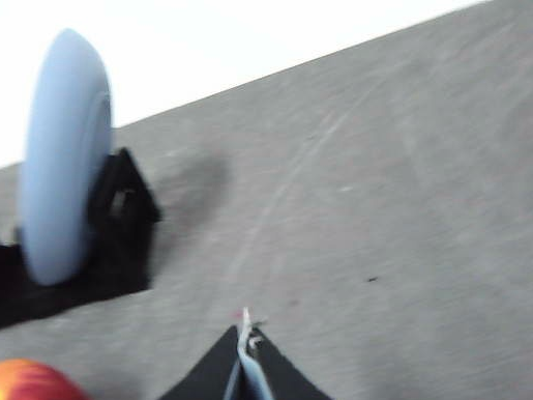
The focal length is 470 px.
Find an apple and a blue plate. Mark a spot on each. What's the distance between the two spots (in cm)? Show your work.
Apple: at (17, 393), depth ~ 22.8 cm
Blue plate: at (67, 149), depth ~ 29.5 cm
Difference across the image ~ 13.3 cm
Depth difference = 29.5 - 22.8 = 6.7 cm
Total distance = sqrt(difference across the image**2 + depth difference**2) = sqrt(13.3**2 + 6.7**2) = 14.9 cm
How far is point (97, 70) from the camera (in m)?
0.340
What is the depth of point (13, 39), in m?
0.682
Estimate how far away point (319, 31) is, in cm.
69.7
